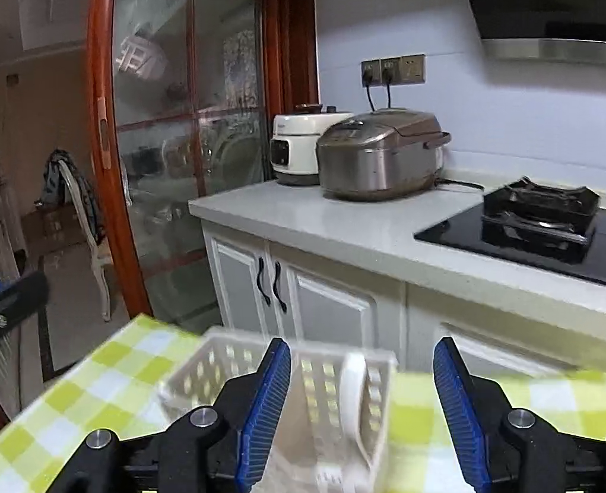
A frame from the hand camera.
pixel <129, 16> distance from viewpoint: 95 centimetres.
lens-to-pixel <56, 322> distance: 218 centimetres.
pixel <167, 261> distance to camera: 128 centimetres.
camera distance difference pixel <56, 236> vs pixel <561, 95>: 345 centimetres.
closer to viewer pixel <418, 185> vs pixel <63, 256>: Pixel <418, 185>.
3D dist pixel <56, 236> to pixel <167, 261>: 408 centimetres.
